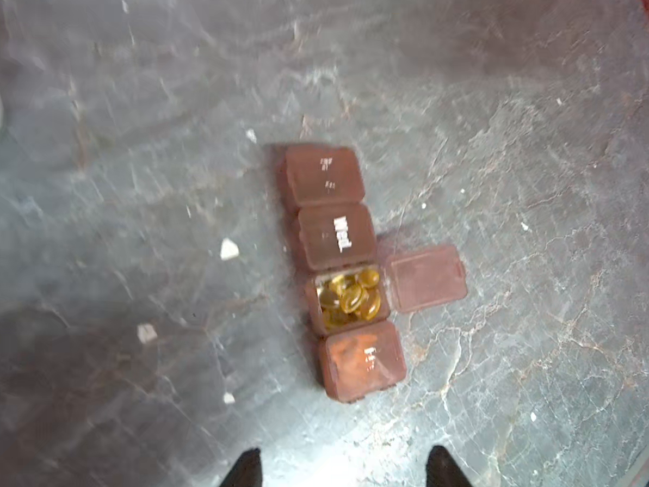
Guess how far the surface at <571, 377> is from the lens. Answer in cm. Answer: approx. 25.4 centimeters
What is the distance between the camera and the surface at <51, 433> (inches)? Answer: approx. 5.4 inches
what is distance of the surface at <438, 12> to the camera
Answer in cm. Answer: approx. 28.9 centimeters
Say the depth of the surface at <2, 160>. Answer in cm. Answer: approx. 15.3 centimeters
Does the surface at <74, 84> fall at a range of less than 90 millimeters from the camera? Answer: nope
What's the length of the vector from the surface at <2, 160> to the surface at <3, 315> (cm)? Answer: approx. 5.7 centimeters
